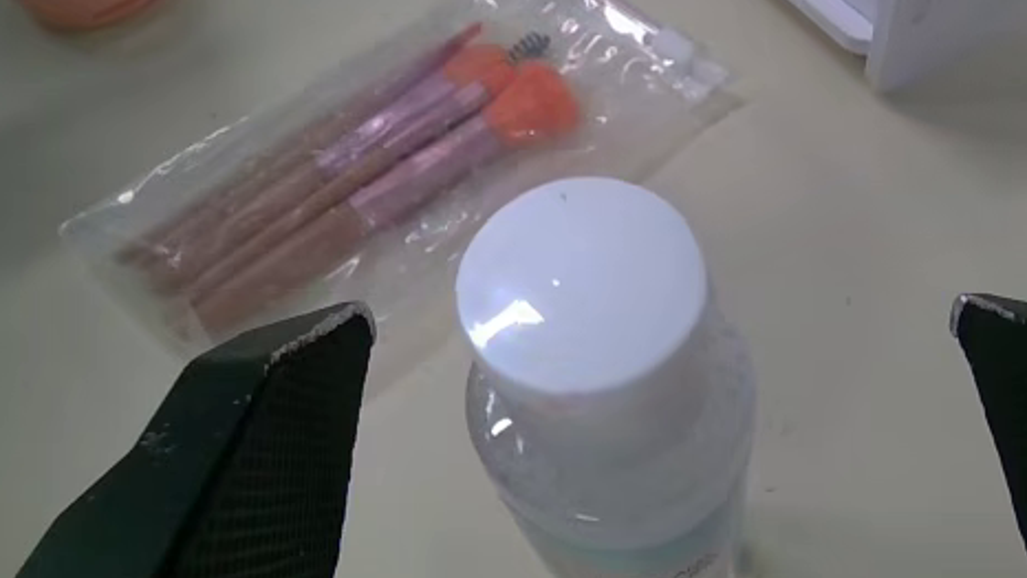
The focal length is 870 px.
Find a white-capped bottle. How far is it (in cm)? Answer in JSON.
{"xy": [611, 387], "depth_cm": 7.1}
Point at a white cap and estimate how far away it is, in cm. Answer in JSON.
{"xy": [580, 283], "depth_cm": 7.6}
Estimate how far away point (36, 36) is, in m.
0.268
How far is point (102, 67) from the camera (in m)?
0.254
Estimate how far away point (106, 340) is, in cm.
19.8
